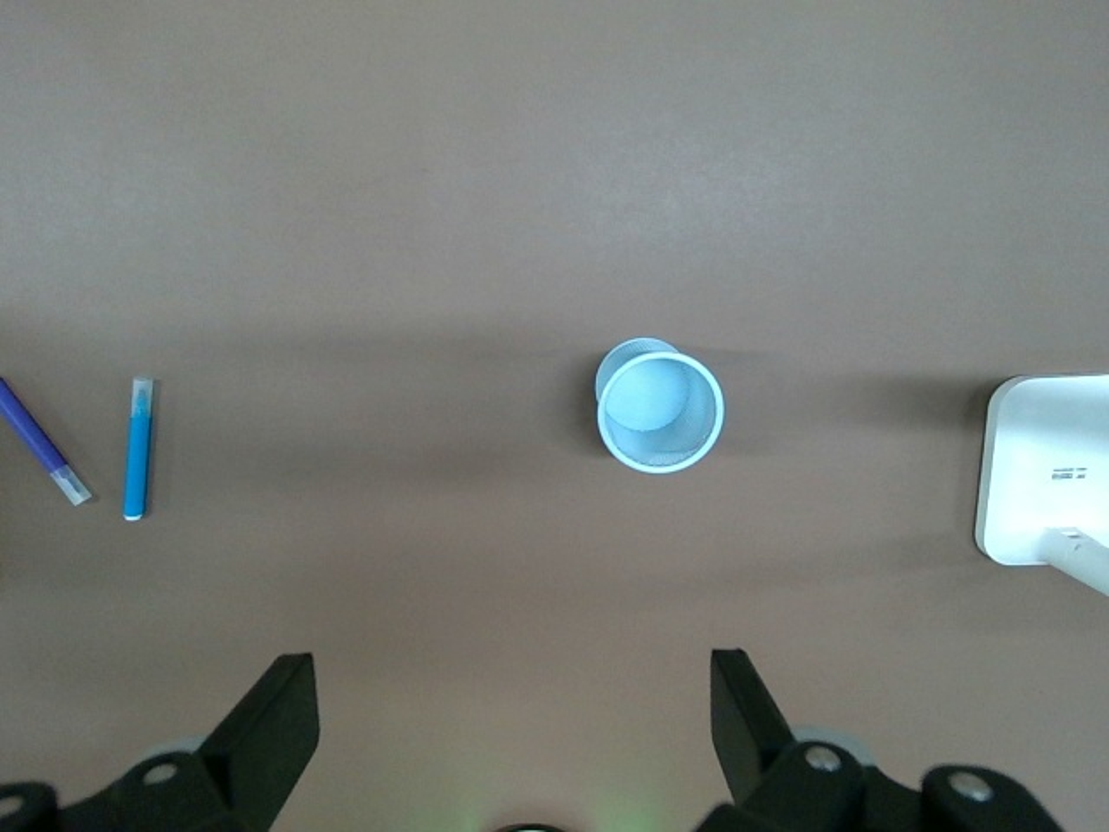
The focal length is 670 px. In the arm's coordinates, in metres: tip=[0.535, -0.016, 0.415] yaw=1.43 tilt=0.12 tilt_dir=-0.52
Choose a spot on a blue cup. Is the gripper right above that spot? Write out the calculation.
Blue cup: pixel (659, 406)
Where the gripper would land: (563, 377)
Error right in the image ≈ 0.082 m
Error up in the image ≈ -0.026 m
Image right, in the arm's axes = (cos(yaw), sin(yaw)) = (cos(1.43), sin(1.43)) = (0.140, 0.990)
Image up, in the arm's axes = (-sin(yaw), cos(yaw)) = (-0.990, 0.140)
Move = error right · image right + error up · image up = 0.082 · (0.140, 0.990) + (-0.026) · (-0.990, 0.140) = (0.037, 0.078) m
Target = tip + move = (0.535, -0.016) + (0.037, 0.078) = (0.572, 0.062) m
Length of the move = √(0.037² + 0.078²) = 0.086 m
Lined up (within 0.02 m)? 0.086 ≥ 0.02, so no
